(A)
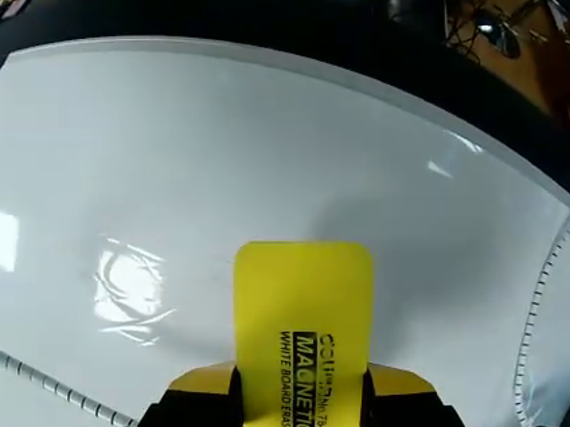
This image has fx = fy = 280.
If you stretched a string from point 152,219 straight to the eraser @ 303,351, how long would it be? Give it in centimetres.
Straight line: 13.4 cm.

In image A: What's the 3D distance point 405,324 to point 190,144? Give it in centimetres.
My estimate is 19.0 cm.

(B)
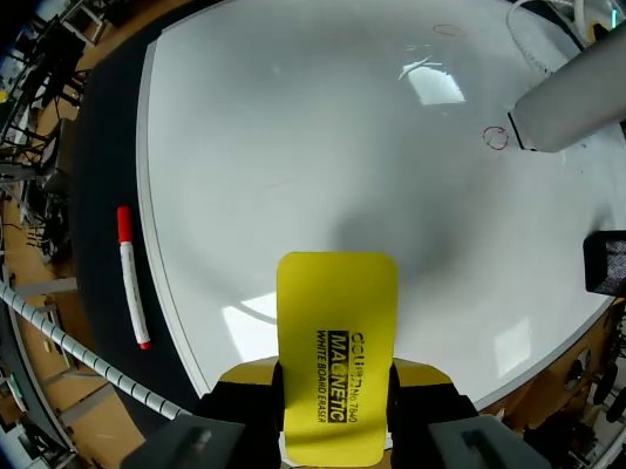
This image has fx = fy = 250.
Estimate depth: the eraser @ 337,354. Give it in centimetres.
I'd say 8.4 cm.

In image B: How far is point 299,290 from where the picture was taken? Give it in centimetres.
That's 8.9 cm.

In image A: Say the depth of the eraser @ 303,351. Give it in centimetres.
That's 8.5 cm.

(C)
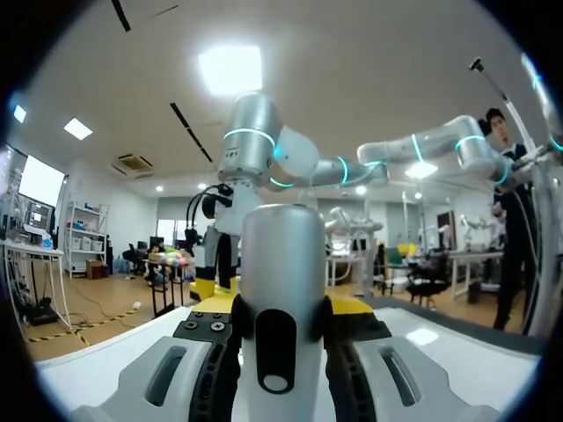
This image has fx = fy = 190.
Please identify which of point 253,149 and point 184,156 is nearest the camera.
Looks like point 253,149.

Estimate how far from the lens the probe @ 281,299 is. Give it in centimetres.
Depth: 8.1 cm.

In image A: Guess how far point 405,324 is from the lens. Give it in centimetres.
17.3 cm, roughly.

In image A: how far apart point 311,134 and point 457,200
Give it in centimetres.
Estimated: 11.6 cm.

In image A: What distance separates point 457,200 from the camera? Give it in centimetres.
The camera is 18.1 cm from point 457,200.

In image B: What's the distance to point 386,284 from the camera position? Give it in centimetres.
Close to 8.7 cm.

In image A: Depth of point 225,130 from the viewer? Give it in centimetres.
It's 17.7 cm away.

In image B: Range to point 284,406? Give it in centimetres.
The camera is 8.2 cm from point 284,406.

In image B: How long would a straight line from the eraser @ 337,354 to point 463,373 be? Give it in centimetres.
The distance is about 17.9 cm.

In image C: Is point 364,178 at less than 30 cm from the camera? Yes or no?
no

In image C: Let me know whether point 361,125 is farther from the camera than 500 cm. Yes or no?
no

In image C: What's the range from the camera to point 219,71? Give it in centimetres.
Roughly 134.1 cm from the viewpoint.

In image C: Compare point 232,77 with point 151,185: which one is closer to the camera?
The nearer one is point 232,77.

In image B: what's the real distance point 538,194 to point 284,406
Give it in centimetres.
About 29.0 cm.

